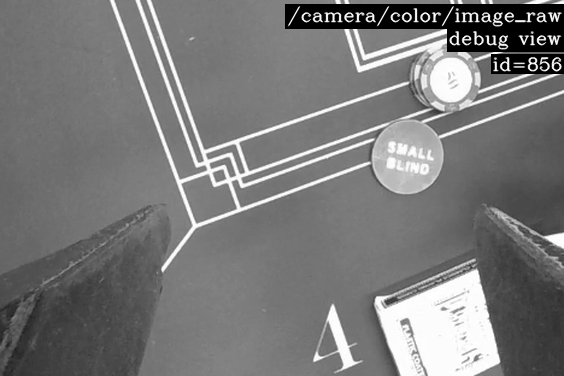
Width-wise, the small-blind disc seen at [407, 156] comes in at 1.9 in.
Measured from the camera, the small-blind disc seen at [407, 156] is 12.9 in away.
